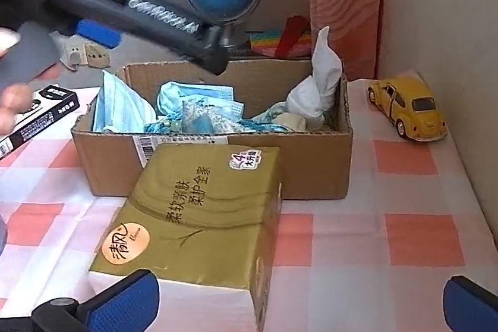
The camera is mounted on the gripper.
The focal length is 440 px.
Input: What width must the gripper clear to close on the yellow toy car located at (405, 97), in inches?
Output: ~2.0 in
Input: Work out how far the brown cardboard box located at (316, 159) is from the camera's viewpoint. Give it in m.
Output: ~0.335 m
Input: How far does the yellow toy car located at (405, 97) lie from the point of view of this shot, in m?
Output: ~0.436 m
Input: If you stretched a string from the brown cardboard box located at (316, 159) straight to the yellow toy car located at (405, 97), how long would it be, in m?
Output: ~0.152 m
